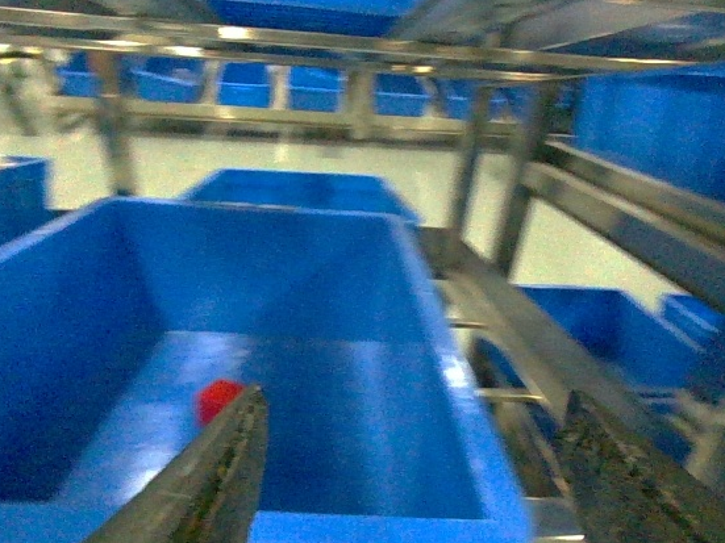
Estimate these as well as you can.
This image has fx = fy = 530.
**Question:** What's the depth to the spot at pixel x=637, y=162?
1. 867 millimetres 2. 508 millimetres
**Answer:** 1.

**Question:** Depth reading at the spot at pixel x=708, y=132?
1. 390 millimetres 2. 720 millimetres
**Answer:** 2.

**Question:** The spot at pixel x=648, y=464 from the spot at pixel x=708, y=132, distance?
1. 803 millimetres 2. 1479 millimetres
**Answer:** 1.

